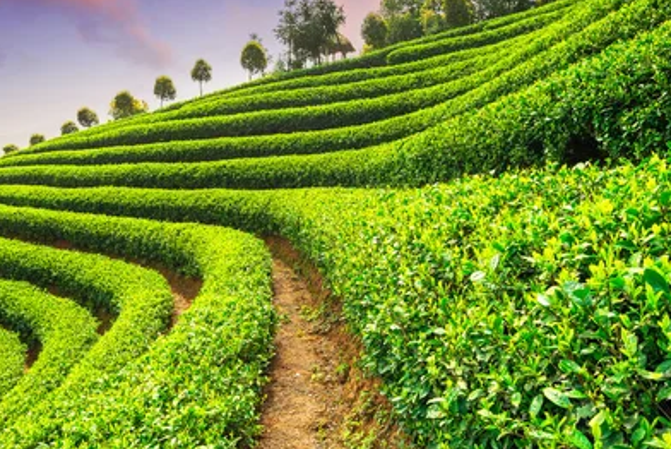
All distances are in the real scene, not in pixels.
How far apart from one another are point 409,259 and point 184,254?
1205 cm

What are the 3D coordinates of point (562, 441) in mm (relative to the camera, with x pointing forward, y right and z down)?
(2470, 1216, 1146)

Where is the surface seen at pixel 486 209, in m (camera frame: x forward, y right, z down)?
(5.49, 1.89, -0.20)

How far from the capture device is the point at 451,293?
465 cm

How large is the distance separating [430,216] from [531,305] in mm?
2977

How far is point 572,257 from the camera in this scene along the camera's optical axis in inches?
127

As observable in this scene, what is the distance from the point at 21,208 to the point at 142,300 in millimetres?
16234

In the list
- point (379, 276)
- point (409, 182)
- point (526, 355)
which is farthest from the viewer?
point (409, 182)

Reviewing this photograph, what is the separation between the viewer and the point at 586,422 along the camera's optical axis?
2683 mm

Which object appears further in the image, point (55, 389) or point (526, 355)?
point (55, 389)

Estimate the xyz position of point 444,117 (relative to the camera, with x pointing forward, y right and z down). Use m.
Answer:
(17.46, 4.39, -4.35)

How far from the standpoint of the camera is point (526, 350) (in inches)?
119

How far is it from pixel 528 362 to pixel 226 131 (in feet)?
93.8

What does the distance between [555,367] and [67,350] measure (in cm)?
1352

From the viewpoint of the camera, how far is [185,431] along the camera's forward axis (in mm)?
5253

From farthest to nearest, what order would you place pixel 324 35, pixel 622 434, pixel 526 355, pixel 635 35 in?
1. pixel 324 35
2. pixel 635 35
3. pixel 526 355
4. pixel 622 434

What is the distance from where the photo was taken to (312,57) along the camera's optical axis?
189 feet

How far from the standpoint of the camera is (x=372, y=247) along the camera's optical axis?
6950 millimetres

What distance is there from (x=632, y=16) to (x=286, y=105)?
2299cm

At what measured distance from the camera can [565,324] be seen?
2.77 meters

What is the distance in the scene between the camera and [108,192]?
23.1 metres

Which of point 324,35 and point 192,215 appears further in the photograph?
point 324,35

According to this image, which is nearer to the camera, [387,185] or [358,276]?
[358,276]
